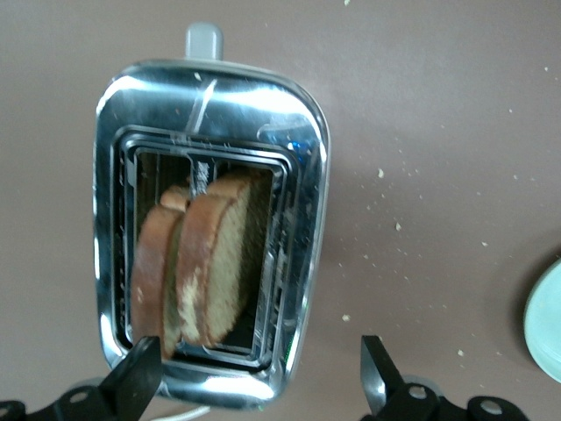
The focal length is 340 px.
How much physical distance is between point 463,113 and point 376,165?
0.10 m

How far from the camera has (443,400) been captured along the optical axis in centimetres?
10.5

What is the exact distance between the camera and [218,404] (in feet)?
0.85

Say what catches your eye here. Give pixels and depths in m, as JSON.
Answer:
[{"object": "toaster", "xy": [210, 101], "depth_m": 0.196}]

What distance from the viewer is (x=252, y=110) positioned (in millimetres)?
195

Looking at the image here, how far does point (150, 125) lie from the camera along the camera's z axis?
0.20 meters

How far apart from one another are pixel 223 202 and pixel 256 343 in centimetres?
11.3

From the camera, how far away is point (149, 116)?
0.657ft

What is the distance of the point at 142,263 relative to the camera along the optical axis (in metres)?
0.19

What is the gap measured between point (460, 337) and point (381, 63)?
339 mm

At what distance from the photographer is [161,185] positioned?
9.16 inches

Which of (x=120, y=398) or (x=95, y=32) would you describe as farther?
(x=95, y=32)

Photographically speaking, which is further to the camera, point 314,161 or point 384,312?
point 384,312

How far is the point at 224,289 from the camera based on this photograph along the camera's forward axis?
21.4 centimetres

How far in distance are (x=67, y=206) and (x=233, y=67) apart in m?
0.34

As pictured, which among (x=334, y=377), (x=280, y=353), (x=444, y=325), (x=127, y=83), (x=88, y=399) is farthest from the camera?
(x=334, y=377)

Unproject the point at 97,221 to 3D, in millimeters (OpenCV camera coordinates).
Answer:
(-124, 5, 225)

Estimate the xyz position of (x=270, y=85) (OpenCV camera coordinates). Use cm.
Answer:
(-0.8, -7.3, 19.3)
